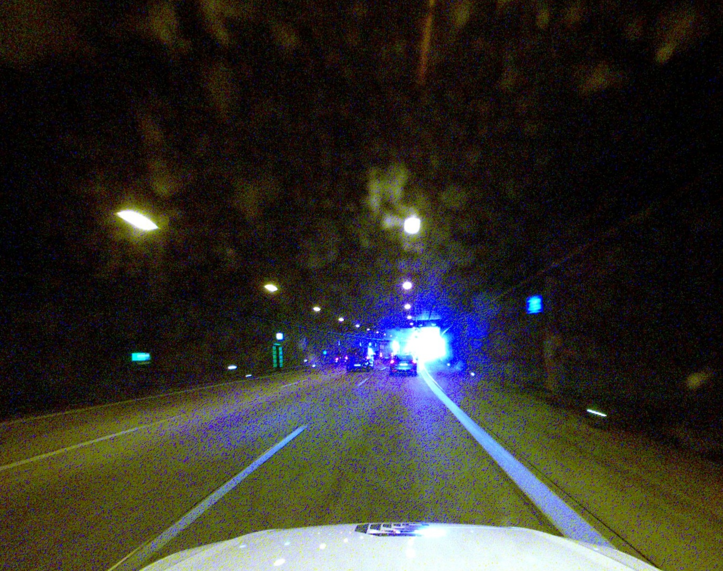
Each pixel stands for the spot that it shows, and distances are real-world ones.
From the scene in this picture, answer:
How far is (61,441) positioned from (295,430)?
4260 mm

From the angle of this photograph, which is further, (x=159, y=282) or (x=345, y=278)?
(x=345, y=278)

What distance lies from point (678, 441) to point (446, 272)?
15.3 meters

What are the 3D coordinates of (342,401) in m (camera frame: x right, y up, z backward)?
(-0.60, -3.64, -14.15)

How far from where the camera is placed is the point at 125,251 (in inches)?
583

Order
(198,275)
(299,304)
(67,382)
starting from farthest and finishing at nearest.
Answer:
(299,304), (198,275), (67,382)

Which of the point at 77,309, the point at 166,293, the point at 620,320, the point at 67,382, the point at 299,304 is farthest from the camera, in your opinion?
the point at 299,304

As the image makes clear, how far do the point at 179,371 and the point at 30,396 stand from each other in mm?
8846

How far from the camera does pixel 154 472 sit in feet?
19.2

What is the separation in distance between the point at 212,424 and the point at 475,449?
19.9 feet

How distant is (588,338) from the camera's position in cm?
1201

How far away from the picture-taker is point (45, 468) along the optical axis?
633 centimetres

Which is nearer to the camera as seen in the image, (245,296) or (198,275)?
(198,275)

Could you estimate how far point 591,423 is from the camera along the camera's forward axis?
8587 mm

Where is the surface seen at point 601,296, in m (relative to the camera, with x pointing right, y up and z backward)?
(6.08, -0.27, -11.20)

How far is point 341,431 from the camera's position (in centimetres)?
847

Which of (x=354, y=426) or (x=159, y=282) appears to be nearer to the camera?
(x=354, y=426)

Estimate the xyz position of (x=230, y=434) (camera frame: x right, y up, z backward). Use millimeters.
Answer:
(-2513, -2821, -8546)

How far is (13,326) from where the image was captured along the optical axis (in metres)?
13.5

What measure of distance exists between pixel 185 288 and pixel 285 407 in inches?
447

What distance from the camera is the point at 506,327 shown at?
2163 cm

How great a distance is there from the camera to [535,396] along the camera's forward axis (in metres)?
13.6

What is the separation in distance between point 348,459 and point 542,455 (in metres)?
2.79
